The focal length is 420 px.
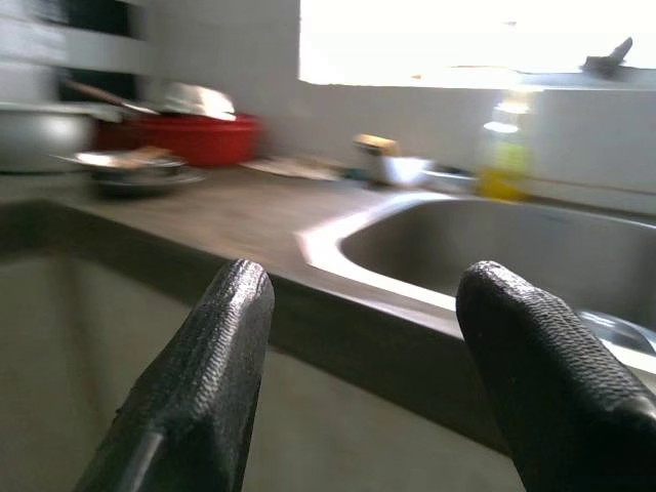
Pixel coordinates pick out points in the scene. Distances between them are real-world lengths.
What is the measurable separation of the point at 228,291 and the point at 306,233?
413 millimetres

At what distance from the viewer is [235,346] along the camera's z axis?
69mm

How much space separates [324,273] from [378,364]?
0.309 ft

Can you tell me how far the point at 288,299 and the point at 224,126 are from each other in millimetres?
627

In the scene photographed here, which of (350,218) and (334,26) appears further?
(334,26)

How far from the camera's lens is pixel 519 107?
692mm

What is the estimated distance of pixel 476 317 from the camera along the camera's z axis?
9.3cm

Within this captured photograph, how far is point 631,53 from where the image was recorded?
2.298ft

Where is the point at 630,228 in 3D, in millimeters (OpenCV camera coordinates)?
(458, -19, 626)

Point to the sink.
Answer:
(493, 247)

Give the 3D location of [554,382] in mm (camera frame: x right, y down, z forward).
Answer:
(35, 22, 64)

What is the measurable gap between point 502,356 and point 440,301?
263 mm

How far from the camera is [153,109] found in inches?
34.28

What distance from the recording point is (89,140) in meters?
0.866

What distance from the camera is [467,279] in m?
0.098

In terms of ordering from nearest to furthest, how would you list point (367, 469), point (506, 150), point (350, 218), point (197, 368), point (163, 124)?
point (197, 368) → point (367, 469) → point (350, 218) → point (506, 150) → point (163, 124)

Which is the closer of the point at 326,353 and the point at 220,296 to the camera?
the point at 220,296

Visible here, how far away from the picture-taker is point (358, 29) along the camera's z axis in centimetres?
99.4
